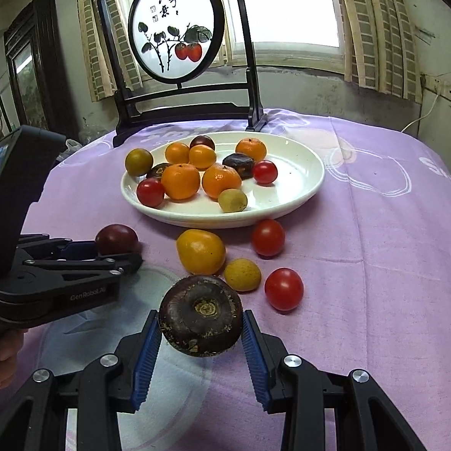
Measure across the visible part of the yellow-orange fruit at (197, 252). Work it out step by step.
True size ~ 3.9 cm
Opposite edges: (177, 252), (226, 252)
Size in pixels = 226 - 177 = 49 px
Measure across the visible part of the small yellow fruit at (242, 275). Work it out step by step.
True size ~ 2.8 cm
Opposite edges: (235, 259), (250, 292)
Size in pixels = sqrt((250 - 235)**2 + (292 - 259)**2) = 36 px
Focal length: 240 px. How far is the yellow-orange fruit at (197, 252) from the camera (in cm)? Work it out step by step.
Depth = focal length * true size / size in pixels = 240 * 3.9 / 49 = 19.1 cm
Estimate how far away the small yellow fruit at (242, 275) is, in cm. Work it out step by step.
Depth = focal length * true size / size in pixels = 240 * 2.8 / 36 = 18.7 cm
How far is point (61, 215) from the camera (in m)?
0.32
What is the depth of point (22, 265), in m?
0.11
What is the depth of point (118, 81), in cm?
45.9
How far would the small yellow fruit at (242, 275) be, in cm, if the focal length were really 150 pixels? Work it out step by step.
Depth = focal length * true size / size in pixels = 150 * 2.8 / 36 = 11.7 cm
